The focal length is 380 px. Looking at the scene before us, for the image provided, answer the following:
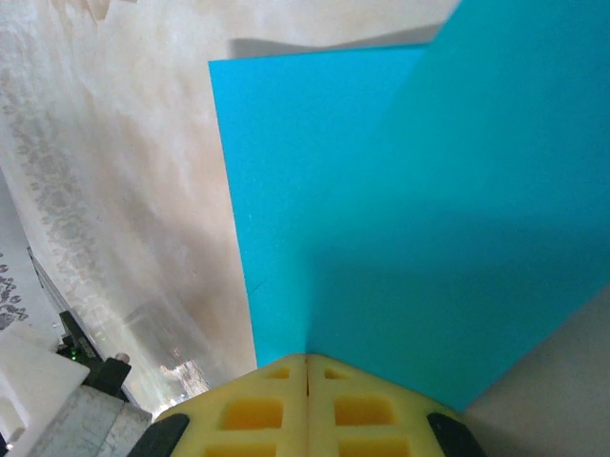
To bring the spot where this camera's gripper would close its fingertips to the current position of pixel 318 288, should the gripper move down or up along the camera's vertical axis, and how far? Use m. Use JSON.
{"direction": "up", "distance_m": 0.024}

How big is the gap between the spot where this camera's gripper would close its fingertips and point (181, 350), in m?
0.10

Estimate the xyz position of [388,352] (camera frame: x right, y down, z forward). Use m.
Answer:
(0.016, 0.023, 0.071)

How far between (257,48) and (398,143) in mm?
36

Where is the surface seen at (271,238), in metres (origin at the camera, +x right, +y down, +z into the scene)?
(-0.008, 0.001, 0.084)

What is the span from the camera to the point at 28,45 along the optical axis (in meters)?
0.20

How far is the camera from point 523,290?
49 millimetres

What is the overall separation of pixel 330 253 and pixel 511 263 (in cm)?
3.2

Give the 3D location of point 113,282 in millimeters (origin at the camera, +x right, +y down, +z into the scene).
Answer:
(-115, 30, 225)

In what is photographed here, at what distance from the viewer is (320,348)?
85mm

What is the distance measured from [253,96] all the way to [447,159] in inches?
1.60

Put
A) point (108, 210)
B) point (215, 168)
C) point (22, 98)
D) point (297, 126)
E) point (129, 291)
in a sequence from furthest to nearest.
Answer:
point (22, 98)
point (129, 291)
point (108, 210)
point (215, 168)
point (297, 126)

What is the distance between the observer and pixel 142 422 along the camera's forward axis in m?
0.11

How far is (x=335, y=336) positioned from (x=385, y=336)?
14mm

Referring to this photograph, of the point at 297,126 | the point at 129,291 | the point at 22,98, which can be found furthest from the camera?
the point at 22,98

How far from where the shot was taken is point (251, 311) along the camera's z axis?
0.10 metres

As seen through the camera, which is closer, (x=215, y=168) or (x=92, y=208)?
(x=215, y=168)

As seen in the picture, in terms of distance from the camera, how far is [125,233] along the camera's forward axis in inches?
6.91

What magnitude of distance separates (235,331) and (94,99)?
10.8 cm

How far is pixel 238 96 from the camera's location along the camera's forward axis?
7.6cm

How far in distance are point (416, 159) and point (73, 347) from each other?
48.7 centimetres

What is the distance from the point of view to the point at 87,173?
191 mm

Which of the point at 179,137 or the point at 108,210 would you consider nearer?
the point at 179,137

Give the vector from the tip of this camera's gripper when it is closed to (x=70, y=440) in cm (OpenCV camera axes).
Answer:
(-6.0, 1.7, 0.0)

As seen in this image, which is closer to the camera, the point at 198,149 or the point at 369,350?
the point at 369,350

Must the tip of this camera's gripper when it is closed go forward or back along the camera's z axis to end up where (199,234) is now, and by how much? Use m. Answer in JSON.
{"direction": "forward", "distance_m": 0.023}

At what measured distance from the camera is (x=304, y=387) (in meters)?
0.07
